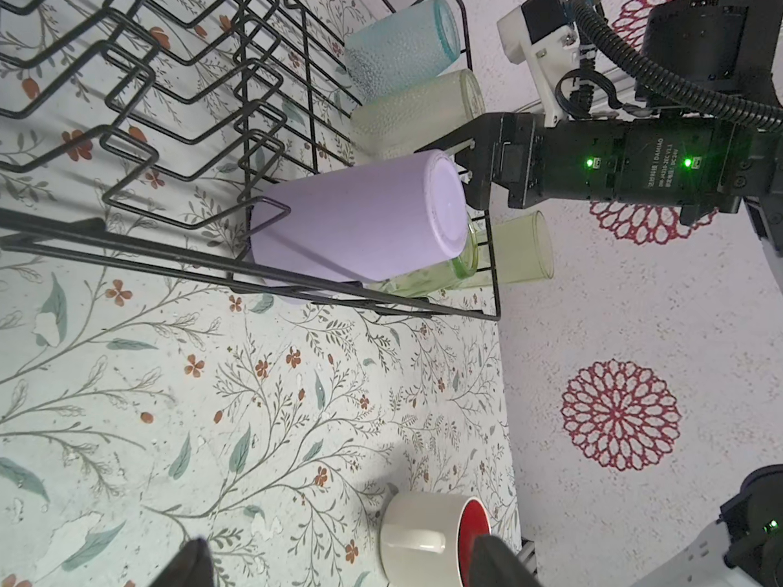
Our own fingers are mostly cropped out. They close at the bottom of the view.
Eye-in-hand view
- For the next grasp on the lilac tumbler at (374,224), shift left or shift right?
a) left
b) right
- b) right
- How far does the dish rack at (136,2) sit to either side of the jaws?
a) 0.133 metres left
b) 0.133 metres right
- a) 0.133 metres left
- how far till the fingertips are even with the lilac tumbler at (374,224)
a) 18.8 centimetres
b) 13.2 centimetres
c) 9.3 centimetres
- a) 18.8 centimetres
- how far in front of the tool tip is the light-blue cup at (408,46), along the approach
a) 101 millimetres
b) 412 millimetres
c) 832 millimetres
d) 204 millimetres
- b) 412 millimetres
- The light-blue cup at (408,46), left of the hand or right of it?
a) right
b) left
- a) right
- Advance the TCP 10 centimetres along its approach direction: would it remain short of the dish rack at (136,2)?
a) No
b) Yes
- b) Yes
